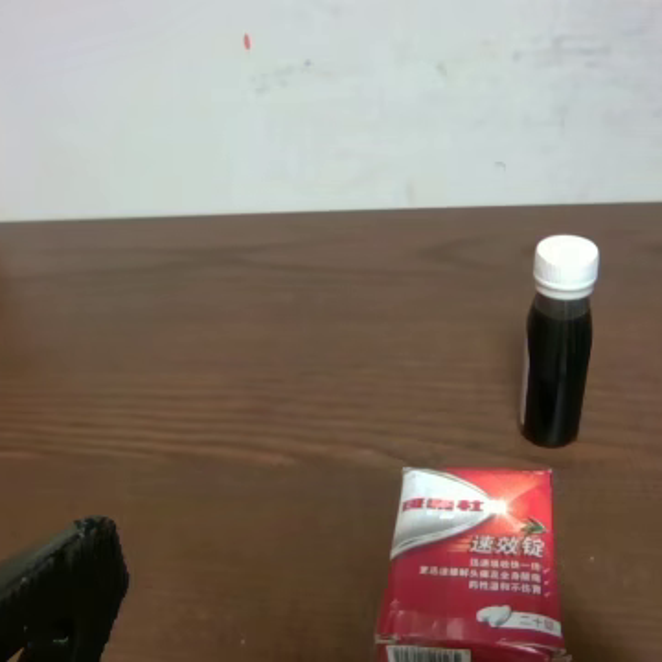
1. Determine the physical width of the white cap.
The white cap: about 2.9 cm.
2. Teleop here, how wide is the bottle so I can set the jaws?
3.2 cm wide.
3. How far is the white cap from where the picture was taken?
Roughly 27.4 cm from the viewpoint.
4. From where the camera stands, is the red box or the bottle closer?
the red box
